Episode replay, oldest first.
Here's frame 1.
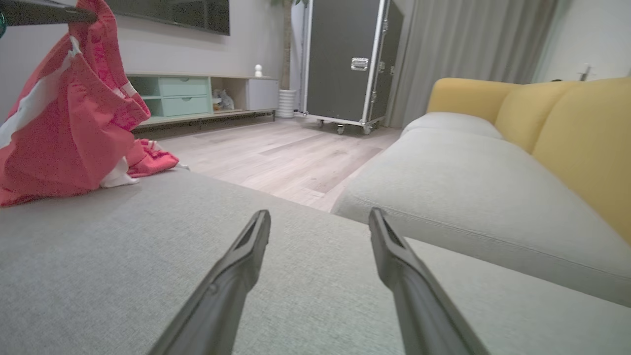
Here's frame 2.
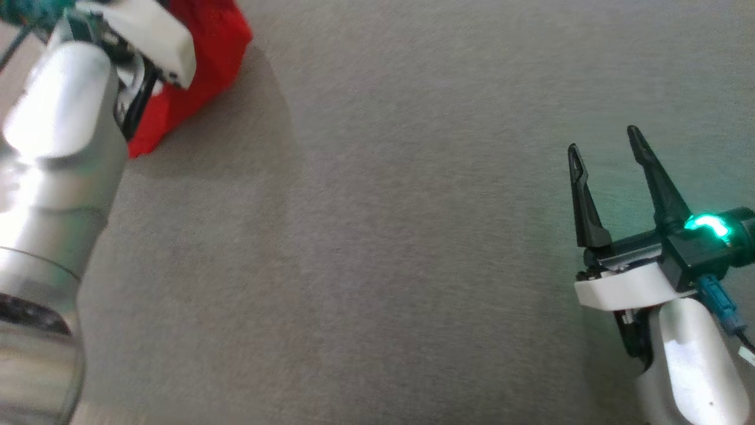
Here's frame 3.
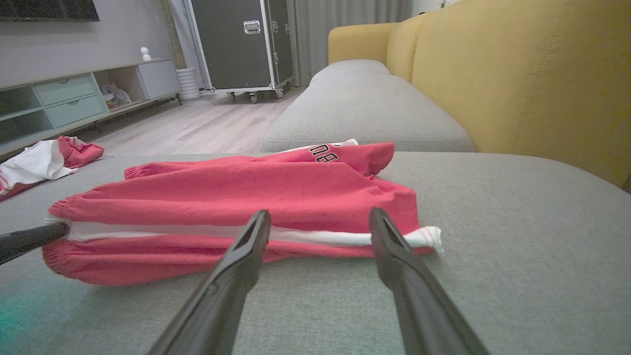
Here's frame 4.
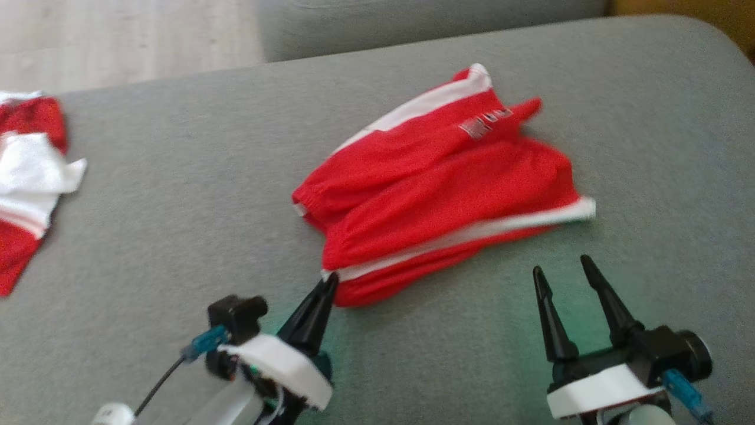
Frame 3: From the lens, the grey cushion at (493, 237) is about 0.23 metres away.
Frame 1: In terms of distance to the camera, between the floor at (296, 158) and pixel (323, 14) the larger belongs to pixel (323, 14).
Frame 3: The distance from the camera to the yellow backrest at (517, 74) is 0.48 metres.
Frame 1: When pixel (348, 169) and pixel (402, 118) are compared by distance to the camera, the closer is pixel (348, 169).
